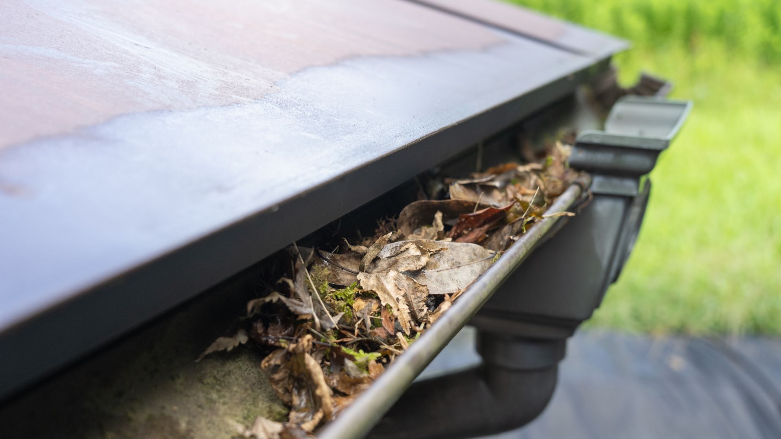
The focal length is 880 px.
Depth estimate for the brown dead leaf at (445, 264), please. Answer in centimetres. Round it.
62 centimeters
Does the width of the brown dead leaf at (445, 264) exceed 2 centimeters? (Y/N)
Y
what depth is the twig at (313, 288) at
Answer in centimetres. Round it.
58 centimeters
